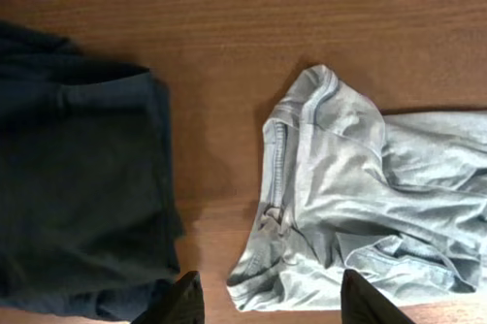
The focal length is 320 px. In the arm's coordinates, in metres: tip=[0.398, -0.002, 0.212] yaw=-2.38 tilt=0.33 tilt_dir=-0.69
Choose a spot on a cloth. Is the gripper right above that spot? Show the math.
Cloth: pixel (72, 223)
Going straight down, the gripper lands at: (282, 181)
Error right in the image ≈ -0.166 m
Error up in the image ≈ -0.027 m
Image right, in the arm's axes = (cos(yaw), sin(yaw)) = (cos(-2.38), sin(-2.38)) = (-0.724, -0.690)
Image up, in the arm's axes = (-sin(yaw), cos(yaw)) = (0.690, -0.724)
Move = error right · image right + error up · image up = -0.166 · (-0.724, -0.690) + (-0.027) · (0.690, -0.724) = (0.102, 0.134) m
Target = tip + move = (0.398, -0.002) + (0.102, 0.134) = (0.500, 0.132) m
Distance to move = √(0.102² + 0.134²) = 0.168 m
Lined up (within 0.02 m)? 0.168 ≥ 0.02, so no
